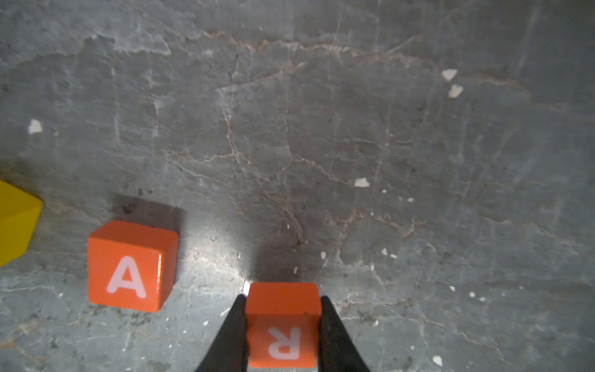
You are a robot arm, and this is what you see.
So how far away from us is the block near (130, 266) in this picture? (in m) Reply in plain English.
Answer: In this image, the depth of the block near (130, 266) is roughly 0.084 metres.
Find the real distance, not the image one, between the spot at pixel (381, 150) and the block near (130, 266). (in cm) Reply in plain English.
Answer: The 3D distance between the spot at pixel (381, 150) and the block near (130, 266) comes to 11.4 centimetres.
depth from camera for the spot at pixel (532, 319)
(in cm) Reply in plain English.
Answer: The spot at pixel (532, 319) is at a depth of 12.4 centimetres.
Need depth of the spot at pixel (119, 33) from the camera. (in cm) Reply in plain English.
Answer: In this image, the depth of the spot at pixel (119, 33) is roughly 7.5 centimetres.
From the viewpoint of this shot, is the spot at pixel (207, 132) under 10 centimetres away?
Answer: Yes.
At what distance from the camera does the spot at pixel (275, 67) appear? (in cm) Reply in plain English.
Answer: The spot at pixel (275, 67) is at a depth of 8.1 centimetres.
